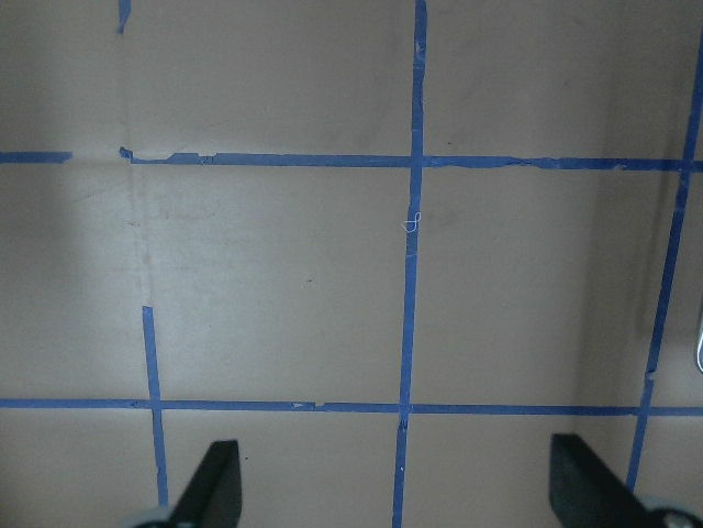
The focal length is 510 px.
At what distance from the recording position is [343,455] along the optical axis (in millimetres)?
521

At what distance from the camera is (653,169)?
448mm

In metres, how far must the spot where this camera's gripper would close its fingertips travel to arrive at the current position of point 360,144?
0.33

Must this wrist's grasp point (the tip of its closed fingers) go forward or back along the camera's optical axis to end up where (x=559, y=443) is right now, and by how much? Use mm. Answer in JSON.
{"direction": "back", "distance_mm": 22}

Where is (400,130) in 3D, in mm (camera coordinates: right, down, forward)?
(40, -115, 441)

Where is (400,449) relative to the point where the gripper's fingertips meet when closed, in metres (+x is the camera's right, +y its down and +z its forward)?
(0.035, 0.130, 0.358)

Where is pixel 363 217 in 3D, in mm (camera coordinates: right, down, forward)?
(8, -42, 460)

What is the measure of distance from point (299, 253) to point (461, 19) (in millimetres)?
241

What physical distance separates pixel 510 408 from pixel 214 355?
0.967 ft

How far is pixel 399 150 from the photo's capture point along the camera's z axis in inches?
17.53

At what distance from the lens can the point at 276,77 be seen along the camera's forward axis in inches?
16.96

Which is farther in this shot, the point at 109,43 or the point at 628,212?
the point at 628,212

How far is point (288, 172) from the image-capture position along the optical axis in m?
0.45

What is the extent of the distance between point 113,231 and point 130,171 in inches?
2.29

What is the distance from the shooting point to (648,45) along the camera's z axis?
423mm

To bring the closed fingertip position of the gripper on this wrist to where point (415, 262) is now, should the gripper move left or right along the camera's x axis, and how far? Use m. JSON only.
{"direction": "right", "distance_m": 0.045}

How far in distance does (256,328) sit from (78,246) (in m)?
0.18

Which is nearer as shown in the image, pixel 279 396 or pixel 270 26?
pixel 270 26

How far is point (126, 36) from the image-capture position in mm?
423

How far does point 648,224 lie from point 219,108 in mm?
394

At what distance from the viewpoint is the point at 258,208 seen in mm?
458

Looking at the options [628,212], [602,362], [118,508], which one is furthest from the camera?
[118,508]

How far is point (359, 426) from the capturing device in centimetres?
51.2

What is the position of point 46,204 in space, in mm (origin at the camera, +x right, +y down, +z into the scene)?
(-276, -54, 458)

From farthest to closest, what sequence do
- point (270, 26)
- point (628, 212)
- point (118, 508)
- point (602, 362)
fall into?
point (118, 508) > point (602, 362) > point (628, 212) > point (270, 26)

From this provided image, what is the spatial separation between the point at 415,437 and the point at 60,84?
459 mm
